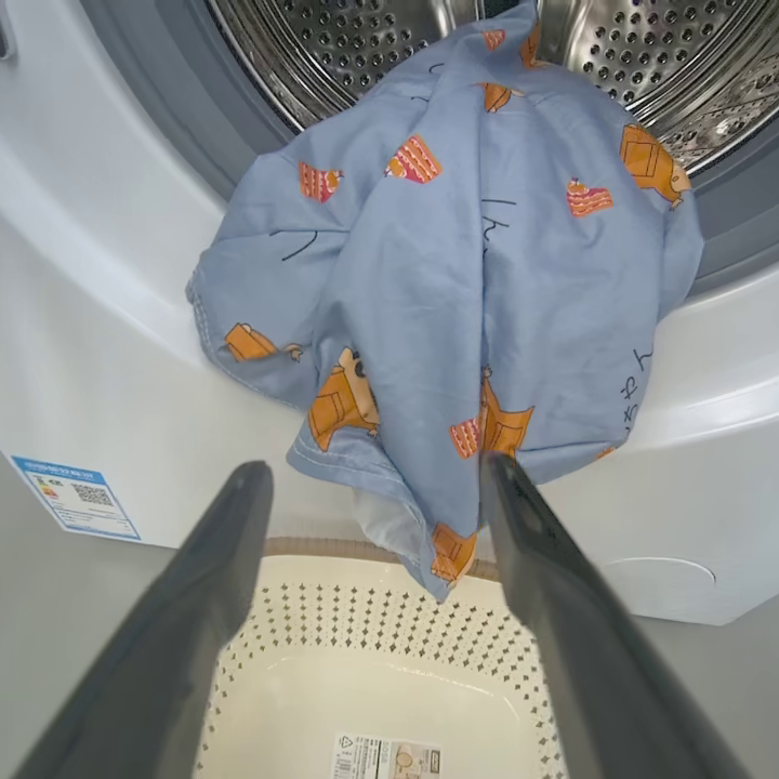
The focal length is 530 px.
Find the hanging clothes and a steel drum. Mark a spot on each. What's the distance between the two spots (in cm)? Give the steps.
Hanging clothes: pixel (458, 271), depth ~ 20.7 cm
Steel drum: pixel (674, 54), depth ~ 45.3 cm
Offset across the image ~ 32.8 cm
Depth offset = 45.3 - 20.7 = 24.6 cm
Total distance = sqrt(offset across the image**2 + depth offset**2) = sqrt(32.8**2 + 24.6**2) = 41.0 cm
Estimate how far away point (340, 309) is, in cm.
20.9
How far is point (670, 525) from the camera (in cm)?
33.5
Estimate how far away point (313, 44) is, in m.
0.486
